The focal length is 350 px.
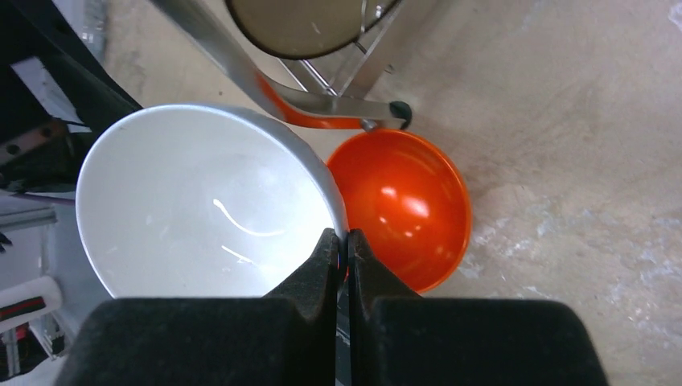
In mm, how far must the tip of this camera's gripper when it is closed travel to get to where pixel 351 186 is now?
115

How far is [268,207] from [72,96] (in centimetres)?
15.5

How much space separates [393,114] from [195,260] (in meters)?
0.168

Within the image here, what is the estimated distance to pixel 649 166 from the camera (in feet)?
0.646

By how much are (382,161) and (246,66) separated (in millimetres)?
137

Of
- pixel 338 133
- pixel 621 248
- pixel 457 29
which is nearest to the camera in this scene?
pixel 621 248

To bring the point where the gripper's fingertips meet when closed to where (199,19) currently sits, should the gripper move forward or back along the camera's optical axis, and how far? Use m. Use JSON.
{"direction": "back", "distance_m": 0.052}

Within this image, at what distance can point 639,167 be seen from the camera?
0.199m

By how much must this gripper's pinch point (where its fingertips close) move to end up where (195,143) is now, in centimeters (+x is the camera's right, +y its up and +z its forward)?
(-6.4, 3.9, 0.2)

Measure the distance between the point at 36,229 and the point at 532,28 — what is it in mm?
943

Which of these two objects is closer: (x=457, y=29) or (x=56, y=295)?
(x=457, y=29)

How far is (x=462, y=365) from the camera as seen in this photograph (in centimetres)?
3.1

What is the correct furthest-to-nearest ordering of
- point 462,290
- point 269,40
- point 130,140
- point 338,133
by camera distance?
point 338,133, point 462,290, point 269,40, point 130,140

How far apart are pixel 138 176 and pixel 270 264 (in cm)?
7.3

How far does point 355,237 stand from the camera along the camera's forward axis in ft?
0.420

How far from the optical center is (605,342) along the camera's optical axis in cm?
22.4

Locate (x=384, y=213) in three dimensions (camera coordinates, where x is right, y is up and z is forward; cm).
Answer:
(2.8, -1.1, 26.3)

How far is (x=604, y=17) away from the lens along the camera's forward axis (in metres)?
0.196

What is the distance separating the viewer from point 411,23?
196 mm

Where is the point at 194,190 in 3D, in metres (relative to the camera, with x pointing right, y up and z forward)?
(-0.075, 0.004, 0.170)

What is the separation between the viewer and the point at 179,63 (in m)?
0.409

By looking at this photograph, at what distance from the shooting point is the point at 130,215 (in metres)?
0.161

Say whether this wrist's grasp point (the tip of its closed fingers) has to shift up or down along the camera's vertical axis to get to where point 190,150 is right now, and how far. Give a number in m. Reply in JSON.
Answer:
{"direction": "up", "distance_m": 0.037}

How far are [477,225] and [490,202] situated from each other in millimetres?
20

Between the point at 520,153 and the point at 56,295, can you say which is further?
the point at 56,295

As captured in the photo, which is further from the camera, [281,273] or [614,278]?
[614,278]

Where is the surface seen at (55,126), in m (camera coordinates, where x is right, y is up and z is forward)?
(-0.193, 0.048, 0.227)
